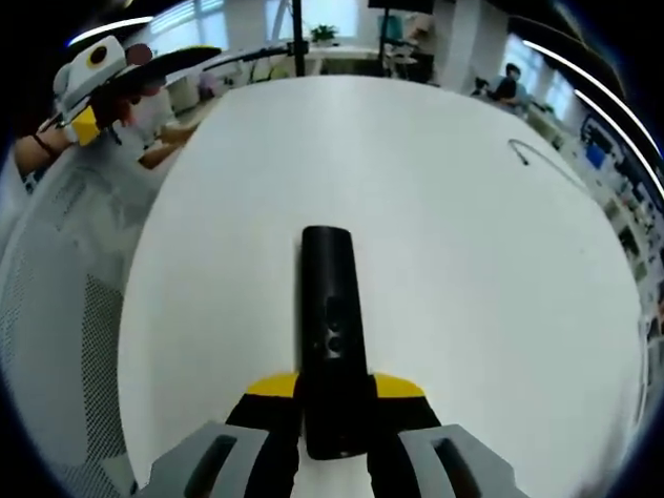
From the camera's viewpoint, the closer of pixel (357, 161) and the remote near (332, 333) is the remote near (332, 333).
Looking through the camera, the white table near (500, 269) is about 0.16 meters away.
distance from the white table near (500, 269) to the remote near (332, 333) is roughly 0.16 meters
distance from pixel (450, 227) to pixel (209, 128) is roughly 0.40 meters
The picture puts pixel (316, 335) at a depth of 0.11 meters.
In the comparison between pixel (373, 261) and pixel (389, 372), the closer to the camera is pixel (389, 372).
